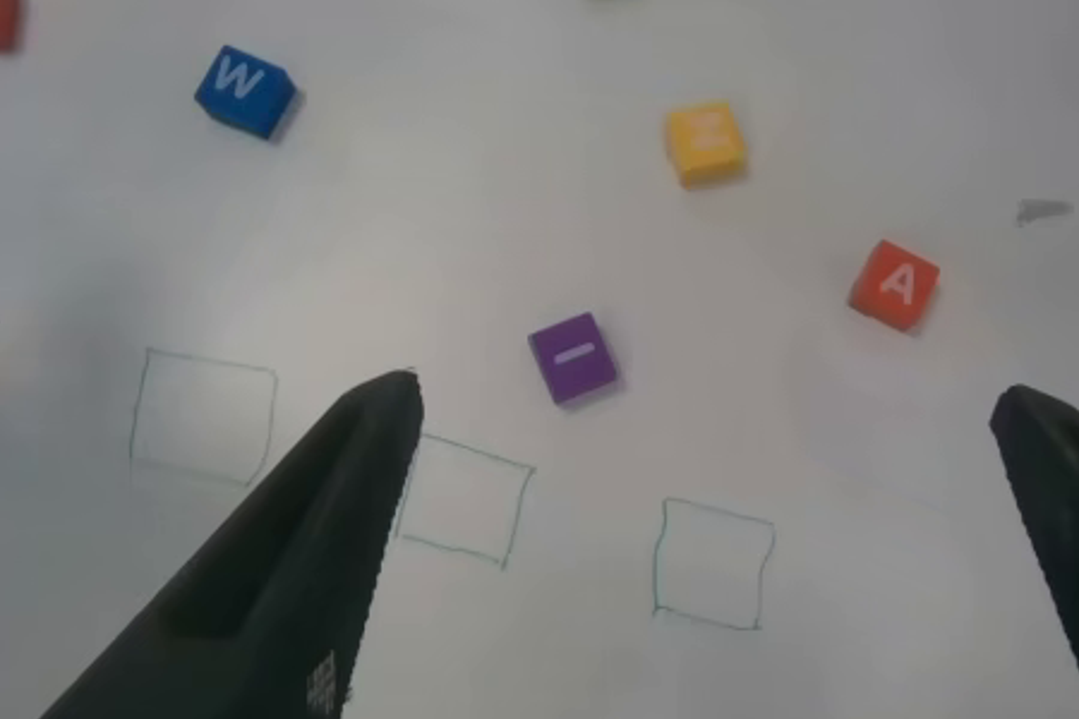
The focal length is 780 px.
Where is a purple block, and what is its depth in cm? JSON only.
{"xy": [569, 346], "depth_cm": 33.3}
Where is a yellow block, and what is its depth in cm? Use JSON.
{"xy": [708, 152], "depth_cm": 35.1}
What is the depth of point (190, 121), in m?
0.352
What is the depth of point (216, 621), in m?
0.079
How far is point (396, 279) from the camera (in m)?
0.348
